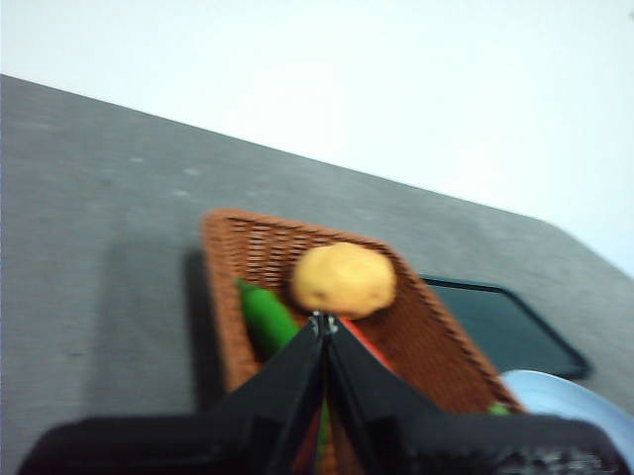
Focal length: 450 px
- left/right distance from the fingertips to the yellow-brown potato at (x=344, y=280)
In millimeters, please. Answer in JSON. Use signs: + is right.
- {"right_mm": 15}
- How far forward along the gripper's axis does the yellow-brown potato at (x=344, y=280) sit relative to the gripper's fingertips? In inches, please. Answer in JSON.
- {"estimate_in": 8}
